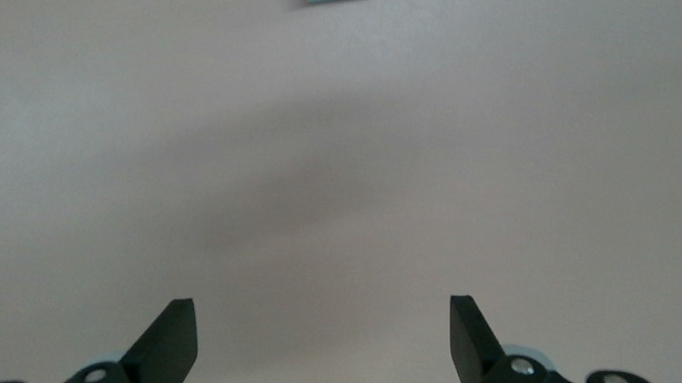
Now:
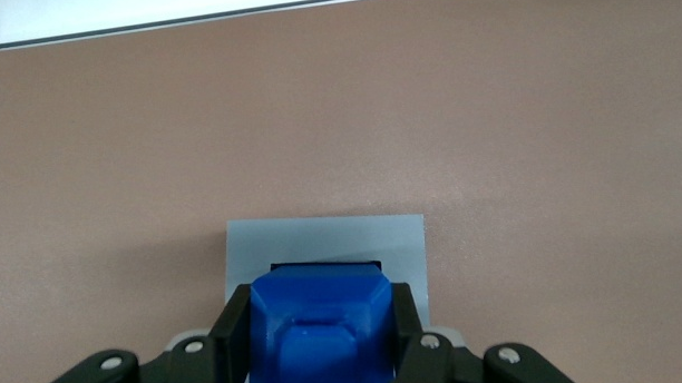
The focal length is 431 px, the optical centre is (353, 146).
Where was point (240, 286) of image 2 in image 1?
on the gripper
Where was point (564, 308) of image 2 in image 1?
out of view
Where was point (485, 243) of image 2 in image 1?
out of view
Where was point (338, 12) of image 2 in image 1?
out of view
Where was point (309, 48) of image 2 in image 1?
out of view
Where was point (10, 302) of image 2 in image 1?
out of view
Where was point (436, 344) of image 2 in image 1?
on the gripper
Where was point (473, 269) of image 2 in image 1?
out of view
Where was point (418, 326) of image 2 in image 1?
on the gripper
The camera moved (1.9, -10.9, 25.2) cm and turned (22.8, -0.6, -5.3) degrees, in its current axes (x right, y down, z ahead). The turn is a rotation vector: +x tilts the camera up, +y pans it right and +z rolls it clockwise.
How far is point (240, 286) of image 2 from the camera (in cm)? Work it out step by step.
Same point in image 1: it moves with the camera, so can't triangulate
Depth ≈ 14.7 cm
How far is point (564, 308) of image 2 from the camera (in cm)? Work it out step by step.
Same point in image 1: out of view, so can't triangulate
Depth ≈ 26.9 cm
